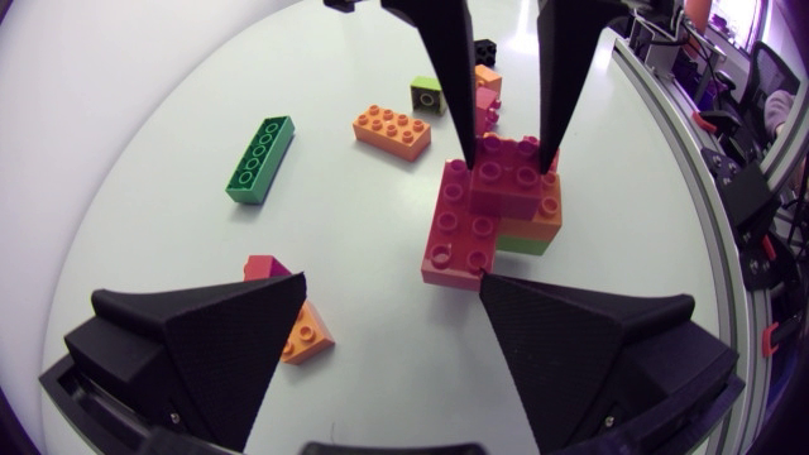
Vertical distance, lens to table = 17.6 cm
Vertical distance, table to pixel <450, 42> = 13.2 cm
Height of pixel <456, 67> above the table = 12.3 cm
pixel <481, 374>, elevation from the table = 0.0 cm
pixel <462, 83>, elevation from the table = 11.7 cm
